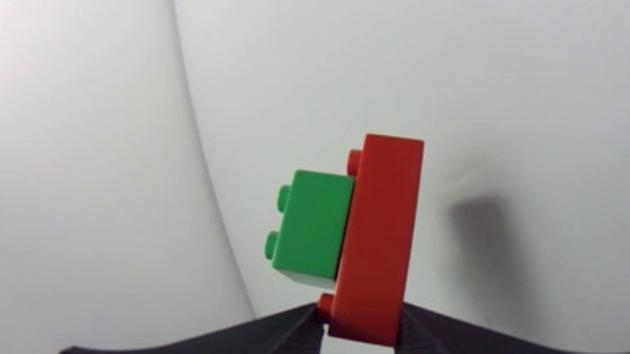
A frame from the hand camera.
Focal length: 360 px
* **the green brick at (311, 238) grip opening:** 2.1 centimetres
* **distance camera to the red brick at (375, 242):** 11.1 centimetres
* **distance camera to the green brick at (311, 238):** 11.3 centimetres
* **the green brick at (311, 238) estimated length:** 3.3 centimetres
